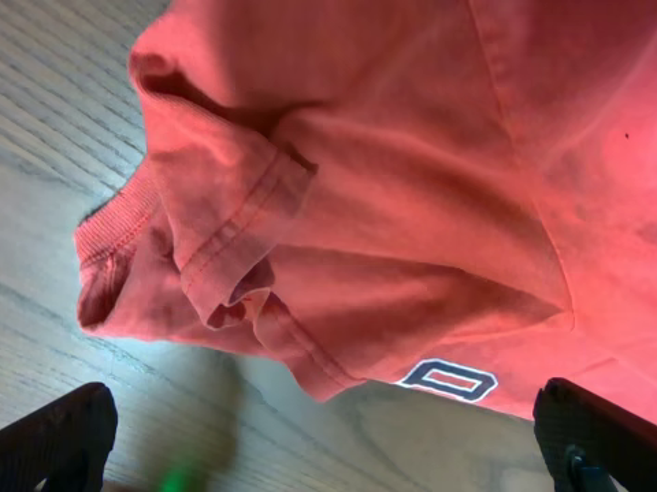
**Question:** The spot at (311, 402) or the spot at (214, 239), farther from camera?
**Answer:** spot at (311, 402)

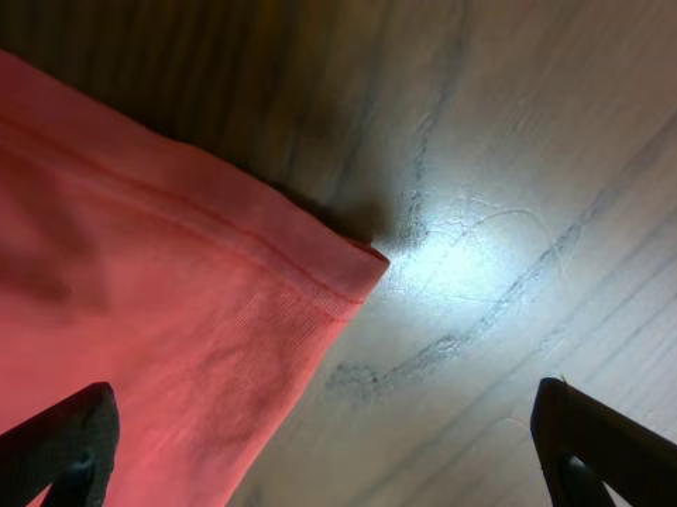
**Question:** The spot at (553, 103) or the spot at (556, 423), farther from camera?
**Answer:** spot at (553, 103)

